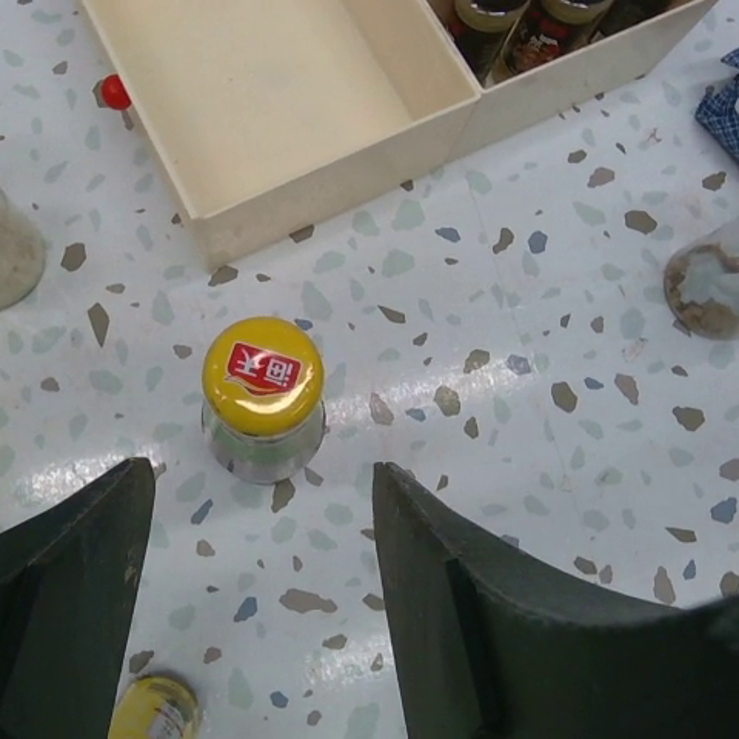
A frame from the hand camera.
will need to grip the yellow cap, how wide is it
Answer: Around 32 mm
Which has the larger distance to the camera, the yellow cap or the small yellow bottle at 156,708?
Answer: The small yellow bottle
